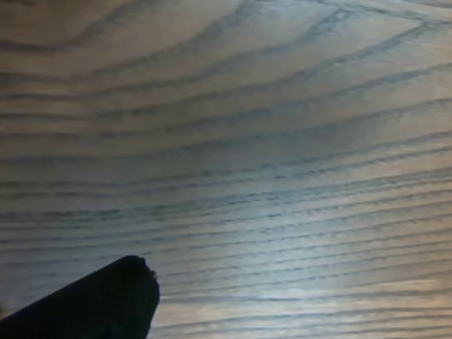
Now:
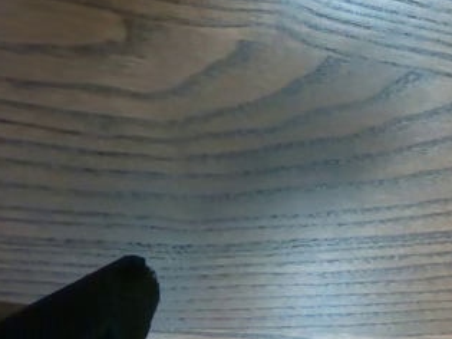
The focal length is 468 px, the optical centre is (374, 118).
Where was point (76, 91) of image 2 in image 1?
out of view
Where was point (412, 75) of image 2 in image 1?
[341, 12]
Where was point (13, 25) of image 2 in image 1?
out of view
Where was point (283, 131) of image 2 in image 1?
[205, 80]
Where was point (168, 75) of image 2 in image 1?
[65, 23]
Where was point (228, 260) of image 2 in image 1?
[160, 223]
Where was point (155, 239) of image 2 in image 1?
[75, 206]
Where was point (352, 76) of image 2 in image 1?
[275, 17]
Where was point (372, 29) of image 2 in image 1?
out of view
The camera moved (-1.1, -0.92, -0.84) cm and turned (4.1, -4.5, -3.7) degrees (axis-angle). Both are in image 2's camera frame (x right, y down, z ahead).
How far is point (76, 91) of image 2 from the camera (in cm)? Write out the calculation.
In image 1: out of view, so can't triangulate
Depth by eye ≈ 15.1 cm
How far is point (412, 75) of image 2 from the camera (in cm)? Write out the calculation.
In image 1: (341, 12)
Lens distortion: small
Without the rotation = (341, 12) rotated by (-4.1, 4.5, 3.7) degrees = (384, 46)
Disparity in y = 46 - 75 = -29 px
Pixels from centre = 46 - 118 = -72 px
Depth = (focal length × move down - pixels from centre × move ahead) / disparity = (468 × (-0.92) - (-72) × (-0.84)) / (-29) = (-430.56 - 60.48) / (-29) = -491.04 / (-29) = 16.9 cm
